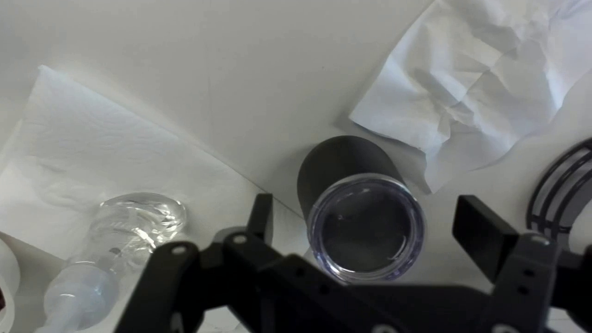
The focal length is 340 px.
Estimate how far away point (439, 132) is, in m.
0.32
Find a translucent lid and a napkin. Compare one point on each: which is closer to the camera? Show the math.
Translucent lid: at (364, 222), depth: about 24.4 cm
Napkin: at (488, 61), depth: about 30.5 cm
Comparison: 24.4 < 30.5
Closer to the camera: translucent lid
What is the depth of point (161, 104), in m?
0.31
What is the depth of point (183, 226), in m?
0.35
